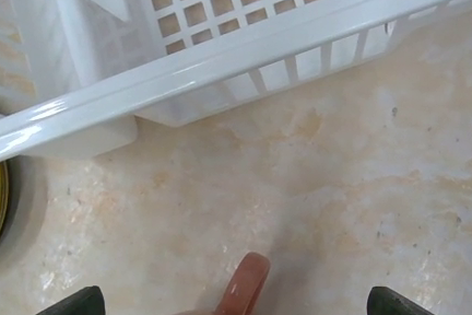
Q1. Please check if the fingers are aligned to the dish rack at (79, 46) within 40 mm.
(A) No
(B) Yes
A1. (A)

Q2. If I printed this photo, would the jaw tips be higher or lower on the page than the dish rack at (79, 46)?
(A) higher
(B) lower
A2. (B)

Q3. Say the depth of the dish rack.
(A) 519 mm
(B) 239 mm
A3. (B)

